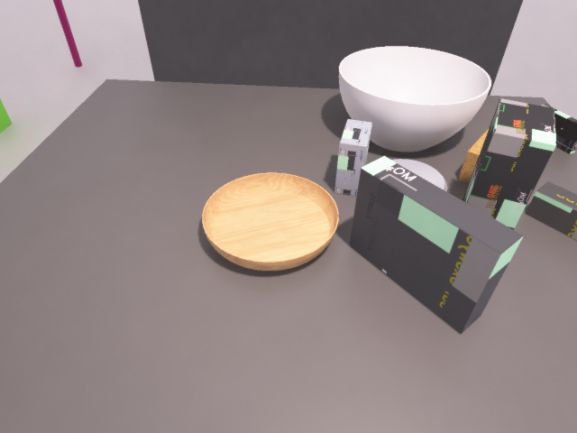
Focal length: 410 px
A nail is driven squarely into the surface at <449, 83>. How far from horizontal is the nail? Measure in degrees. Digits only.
20
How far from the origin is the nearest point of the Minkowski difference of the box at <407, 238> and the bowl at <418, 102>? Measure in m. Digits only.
0.129
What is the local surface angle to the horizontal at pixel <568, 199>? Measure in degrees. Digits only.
1
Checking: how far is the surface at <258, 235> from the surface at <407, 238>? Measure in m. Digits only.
0.154
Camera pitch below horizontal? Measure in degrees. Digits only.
41
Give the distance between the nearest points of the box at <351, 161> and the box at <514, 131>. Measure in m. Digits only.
0.112
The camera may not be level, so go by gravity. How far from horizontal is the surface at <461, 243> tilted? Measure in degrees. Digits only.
90
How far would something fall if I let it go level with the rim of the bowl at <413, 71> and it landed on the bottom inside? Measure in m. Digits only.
0.090
